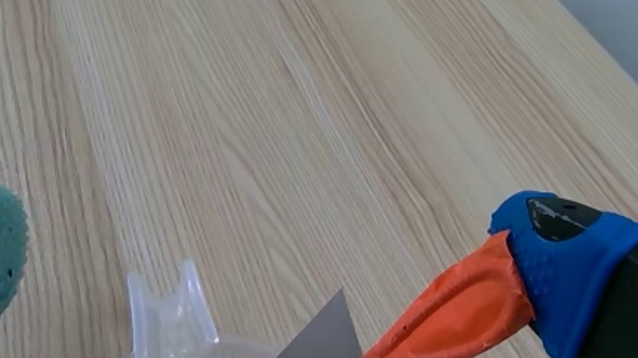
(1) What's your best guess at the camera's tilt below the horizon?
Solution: 54 degrees.
